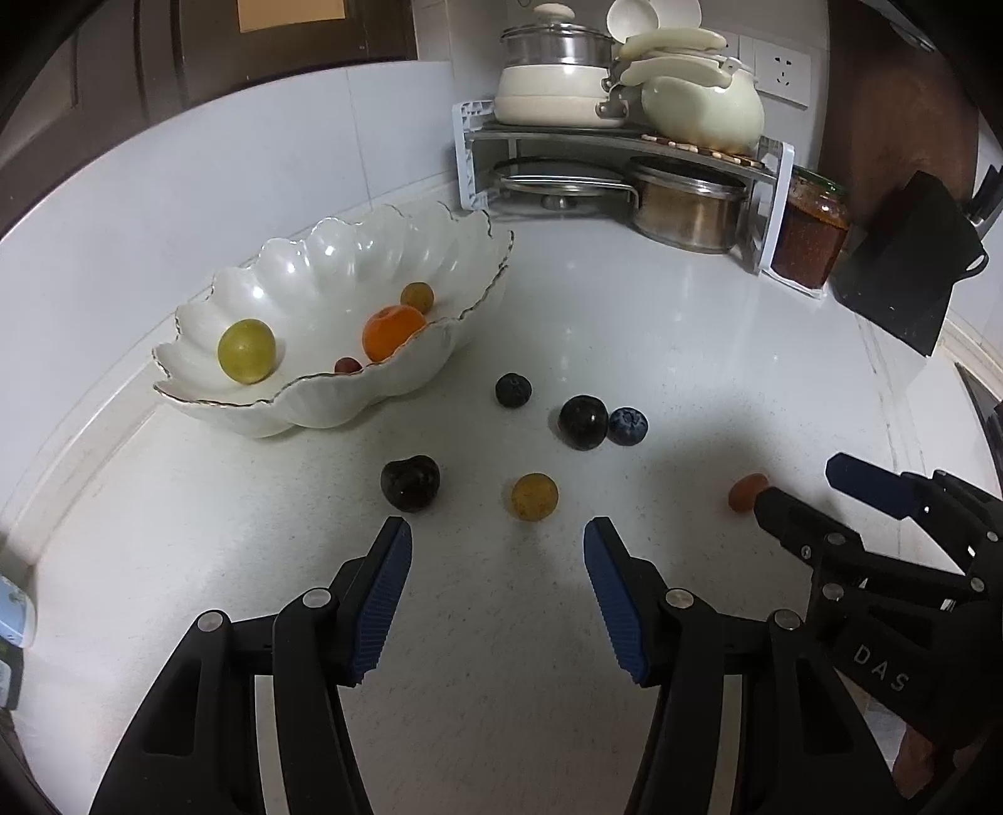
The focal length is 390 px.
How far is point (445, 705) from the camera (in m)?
0.127
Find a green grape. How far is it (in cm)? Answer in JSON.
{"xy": [247, 351], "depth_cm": 23.4}
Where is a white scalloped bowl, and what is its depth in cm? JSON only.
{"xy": [326, 408], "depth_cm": 18.0}
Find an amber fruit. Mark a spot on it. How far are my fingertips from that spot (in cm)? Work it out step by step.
Where the fingertips would meet: at (497, 526), depth ≈ 13.1 cm
Amber fruit: at (535, 496), depth ≈ 17.6 cm
Ahead = object depth − fingertip depth = 17.6 − 13.1 = 4.5 cm
Right of the fingertips ≈ 1.7 cm
Down from the fingertips ≈ -0.2 cm
Total distance = √(ahead² + right² + down²) = √(4.5² + 1.7² + (-0.2)²) = 4.8 cm
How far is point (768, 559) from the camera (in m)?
0.155
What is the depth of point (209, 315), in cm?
26.3
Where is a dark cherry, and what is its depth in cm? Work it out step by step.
Pixel: (410, 484)
Opposite edges: (382, 492), (440, 478)
Size in pixels = √((440 − 382)² + (492 − 478)²) = 60 px
True size ≈ 2.9 cm
Distance from the camera = focal length × true size ÷ size in pixels = 390 × 2.9 ÷ 60 = 18.9 cm
